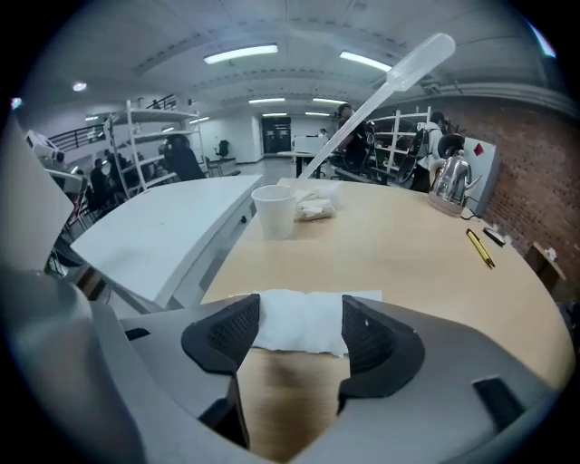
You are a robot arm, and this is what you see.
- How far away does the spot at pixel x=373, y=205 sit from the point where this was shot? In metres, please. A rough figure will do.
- About 0.33 m.
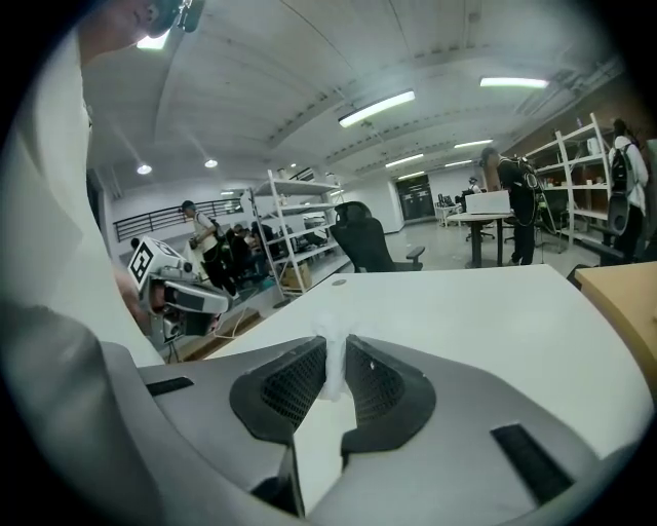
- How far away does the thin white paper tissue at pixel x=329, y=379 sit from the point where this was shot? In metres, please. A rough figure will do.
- About 0.10 m.
